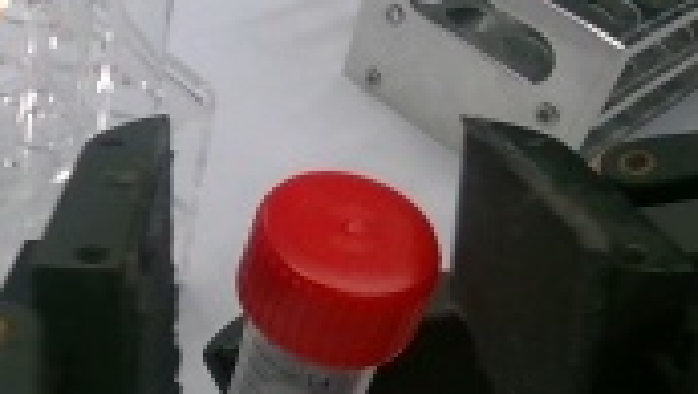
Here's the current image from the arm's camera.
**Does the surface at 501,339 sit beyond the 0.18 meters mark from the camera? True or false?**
false

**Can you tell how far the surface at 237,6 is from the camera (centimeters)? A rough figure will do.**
It's roughly 40 centimeters from the lens.

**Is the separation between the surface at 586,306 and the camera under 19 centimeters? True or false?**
true

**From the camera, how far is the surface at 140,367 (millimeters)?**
Its depth is about 79 millimeters.

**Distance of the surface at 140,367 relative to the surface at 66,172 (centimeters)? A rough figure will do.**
Roughly 13 centimeters in a straight line.

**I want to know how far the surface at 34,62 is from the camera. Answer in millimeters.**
About 222 millimeters.

